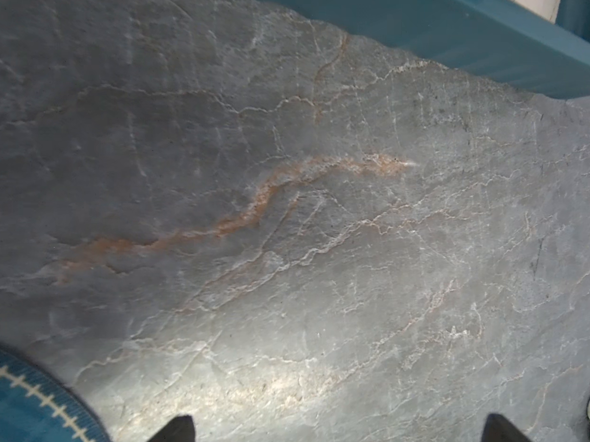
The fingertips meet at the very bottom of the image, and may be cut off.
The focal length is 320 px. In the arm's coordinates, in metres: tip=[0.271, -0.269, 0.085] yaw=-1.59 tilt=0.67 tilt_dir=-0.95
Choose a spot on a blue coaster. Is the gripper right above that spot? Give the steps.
Blue coaster: pixel (33, 417)
Spot straight below the gripper: (252, 356)
Offset right in the picture ≈ -0.079 m
Offset up in the picture ≈ -0.004 m
Picture right, in the arm's axes = (cos(yaw), sin(yaw)) = (cos(-1.59), sin(-1.59)) = (-0.019, -1.000)
Picture up, in the arm's axes = (-sin(yaw), cos(yaw)) = (1.000, -0.019)
Move = offset right × picture right + offset up × picture up = -0.079 × (-0.019, -1.000) + (-0.004) × (1.000, -0.019) = (-0.002, 0.079) m
Target = tip + move = (0.271, -0.269) + (-0.002, 0.079) = (0.269, -0.190) m
Length of the move = √((-0.002)² + 0.079²) = 0.079 m
Lined up (within 0.02 m)? 0.079 ≥ 0.02, so no
